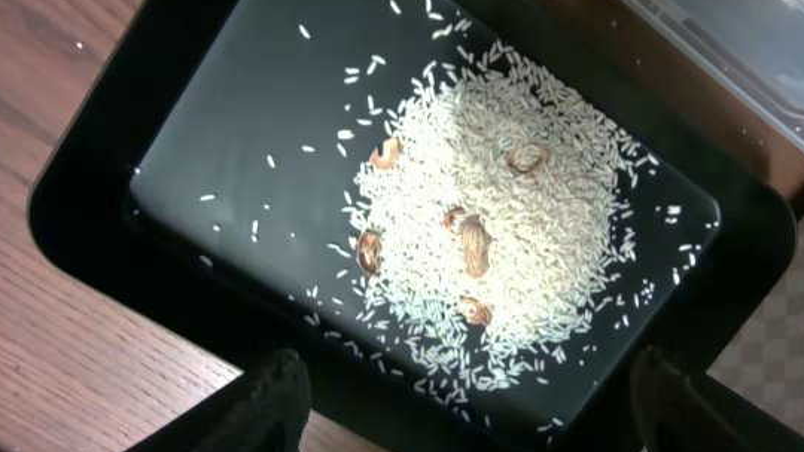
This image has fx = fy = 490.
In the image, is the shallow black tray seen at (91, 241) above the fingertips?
Yes
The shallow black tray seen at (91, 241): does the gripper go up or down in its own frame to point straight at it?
Down
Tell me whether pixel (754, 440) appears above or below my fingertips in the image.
Below
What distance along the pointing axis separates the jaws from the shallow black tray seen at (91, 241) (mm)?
Roughly 101 millimetres
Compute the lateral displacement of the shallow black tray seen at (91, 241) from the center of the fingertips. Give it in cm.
Left by 16 centimetres
